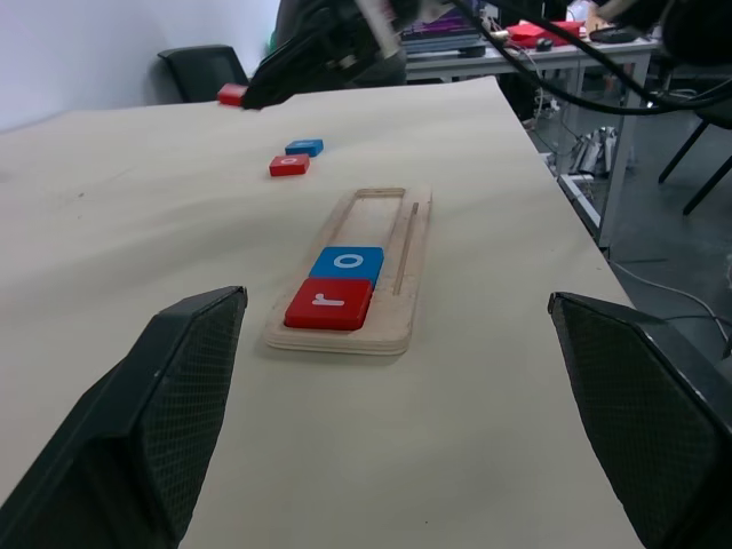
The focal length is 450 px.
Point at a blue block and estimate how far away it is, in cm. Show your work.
Position in the image: (304, 145)
Opposite edges: (285, 148), (323, 148)
Size in pixels = 323 - 285 = 38 px
Physical size: about 3.9 cm
Distance = focal length * physical size / size in pixels = 450 * 3.9 / 38 = 46.2 cm
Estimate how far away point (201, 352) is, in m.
0.077
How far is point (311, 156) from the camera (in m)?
0.453
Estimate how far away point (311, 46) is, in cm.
26.9
